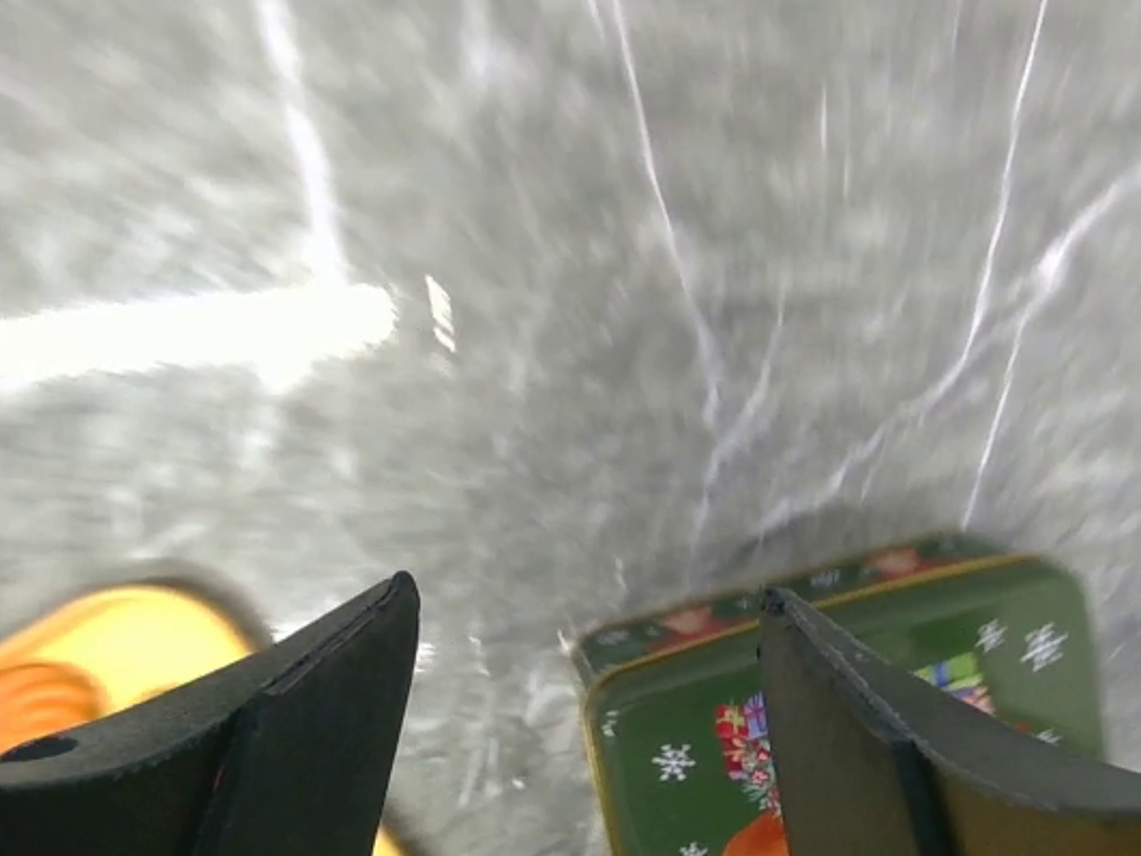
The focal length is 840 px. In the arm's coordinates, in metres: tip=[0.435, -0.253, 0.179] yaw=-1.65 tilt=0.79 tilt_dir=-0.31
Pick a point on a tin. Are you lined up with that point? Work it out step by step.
Tin: pixel (687, 820)
Going straight down, the gripper lands at: (510, 501)
Error right in the image: about 0.050 m
Error up in the image: about -0.094 m
Image right, in the arm's axes = (cos(yaw), sin(yaw)) = (cos(-1.65), sin(-1.65)) = (-0.079, -0.997)
Image up, in the arm's axes = (-sin(yaw), cos(yaw)) = (0.997, -0.079)
Move = error right * image right + error up * image up = 0.050 * (-0.079, -0.997) + (-0.094) * (0.997, -0.079) = (-0.098, -0.042) m
Target = tip + move = (0.435, -0.253) + (-0.098, -0.042) = (0.337, -0.295) m
Distance to move = sqrt((-0.098)^2 + (-0.042)^2) = 0.107 m
Lined up (within 0.02 m)? 0.107 >= 0.02, so no
